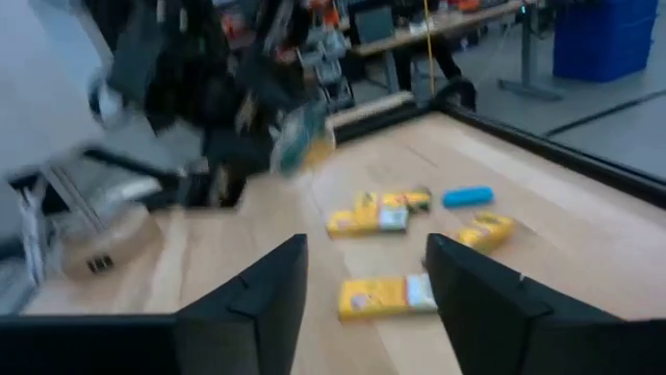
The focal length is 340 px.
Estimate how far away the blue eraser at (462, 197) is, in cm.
38.8
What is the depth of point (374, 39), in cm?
211.6
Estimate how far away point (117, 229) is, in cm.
50.6
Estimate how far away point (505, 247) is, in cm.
33.1
